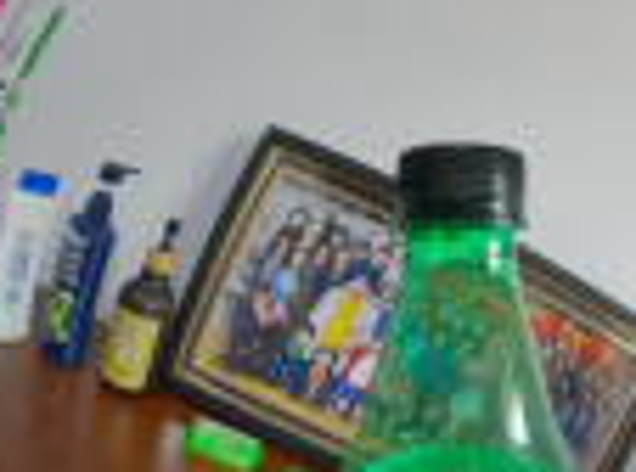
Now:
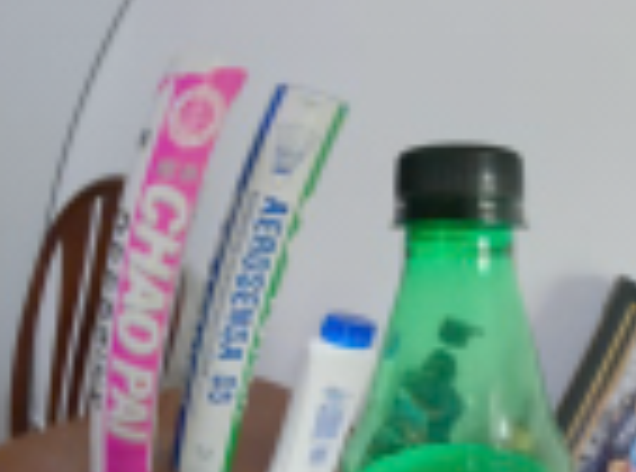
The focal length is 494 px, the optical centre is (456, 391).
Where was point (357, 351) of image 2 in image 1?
[45, 199]
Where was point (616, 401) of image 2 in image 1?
[262, 239]
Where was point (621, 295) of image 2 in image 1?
[269, 140]
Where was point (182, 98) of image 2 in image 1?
out of view
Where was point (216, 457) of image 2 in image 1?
out of view
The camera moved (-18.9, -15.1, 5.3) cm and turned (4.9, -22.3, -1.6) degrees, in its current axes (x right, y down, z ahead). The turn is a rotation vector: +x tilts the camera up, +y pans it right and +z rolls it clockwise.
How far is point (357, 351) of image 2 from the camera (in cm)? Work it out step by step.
In image 1: (45, 199)
Lens distortion: too large to triangulate
Depth by eye ≈ 47.0 cm
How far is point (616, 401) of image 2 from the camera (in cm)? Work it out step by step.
In image 1: (262, 239)
Lens distortion: too large to triangulate
Depth by eye ≈ 54.9 cm
